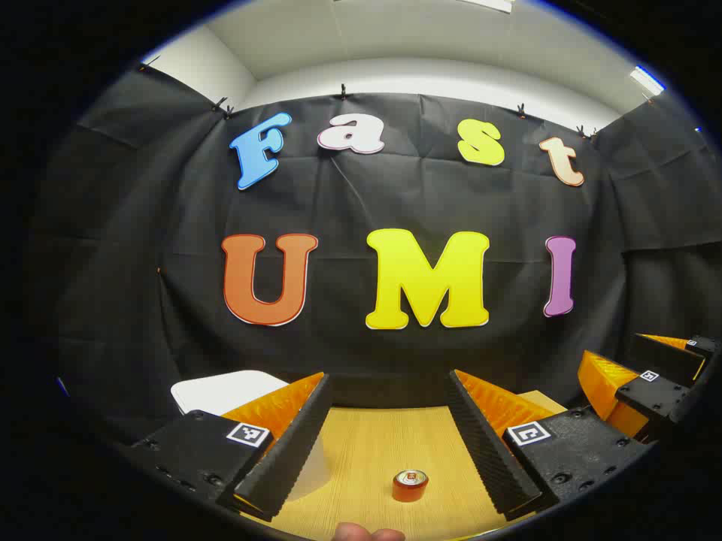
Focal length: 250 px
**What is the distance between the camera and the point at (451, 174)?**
roughly 0.652 meters

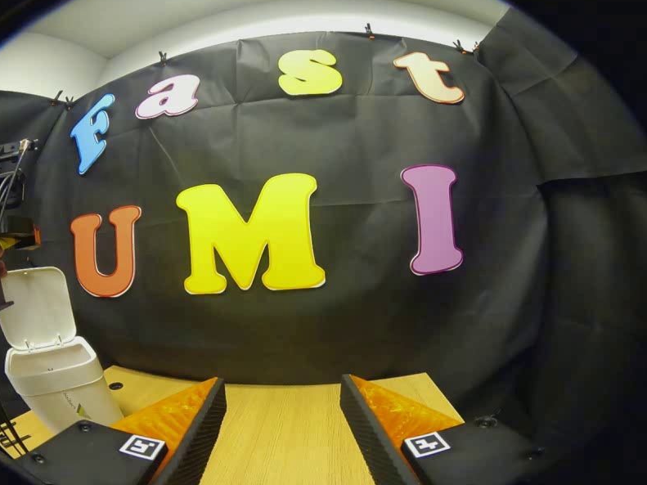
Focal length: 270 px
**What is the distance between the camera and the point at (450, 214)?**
roughly 0.648 meters

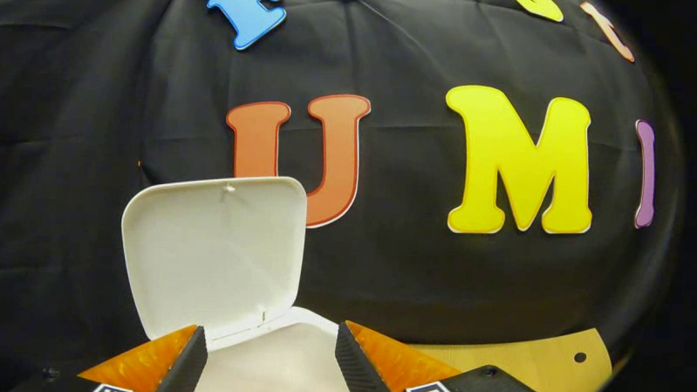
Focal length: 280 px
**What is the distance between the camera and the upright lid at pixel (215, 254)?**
roughly 0.217 meters

